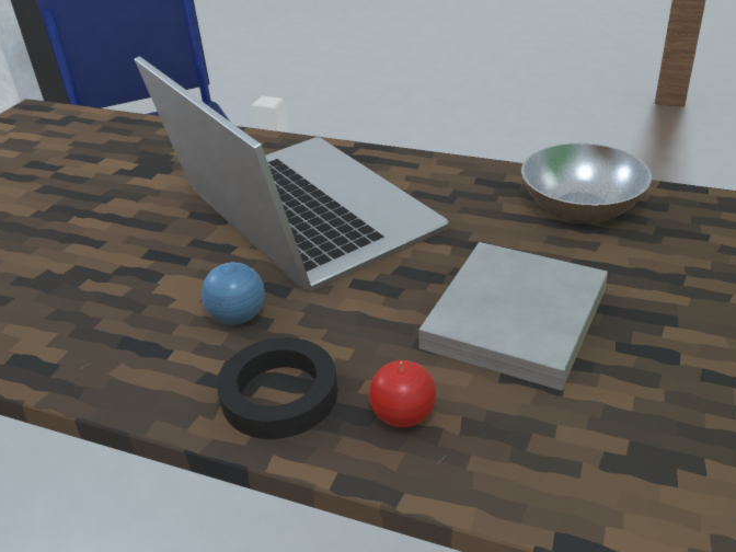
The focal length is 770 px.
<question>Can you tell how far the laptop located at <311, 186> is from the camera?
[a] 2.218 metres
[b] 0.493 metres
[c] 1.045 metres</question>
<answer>c</answer>
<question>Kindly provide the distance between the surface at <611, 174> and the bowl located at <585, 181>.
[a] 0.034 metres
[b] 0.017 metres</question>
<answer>a</answer>
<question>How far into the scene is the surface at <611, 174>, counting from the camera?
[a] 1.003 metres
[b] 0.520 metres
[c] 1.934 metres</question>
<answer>a</answer>
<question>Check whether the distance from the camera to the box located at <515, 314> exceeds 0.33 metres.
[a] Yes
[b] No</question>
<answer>a</answer>
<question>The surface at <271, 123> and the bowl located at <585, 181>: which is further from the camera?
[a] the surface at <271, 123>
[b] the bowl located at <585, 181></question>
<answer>a</answer>
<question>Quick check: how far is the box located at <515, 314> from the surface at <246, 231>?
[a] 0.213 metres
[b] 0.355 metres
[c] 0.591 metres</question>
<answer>b</answer>
